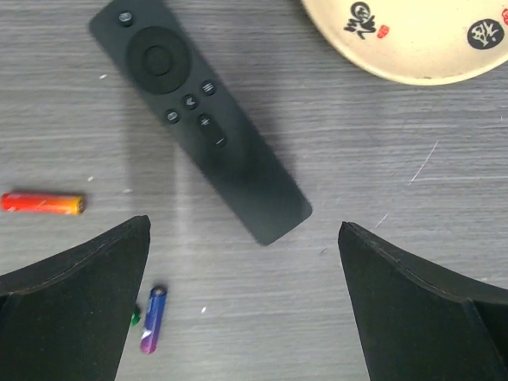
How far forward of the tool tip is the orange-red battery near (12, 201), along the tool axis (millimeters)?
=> Approx. 29 millimeters
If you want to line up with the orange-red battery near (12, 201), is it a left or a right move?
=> Left
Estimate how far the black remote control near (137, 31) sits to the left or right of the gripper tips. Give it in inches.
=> Left by 2.1 inches
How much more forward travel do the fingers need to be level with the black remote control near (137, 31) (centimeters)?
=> Approx. 8.1 centimeters
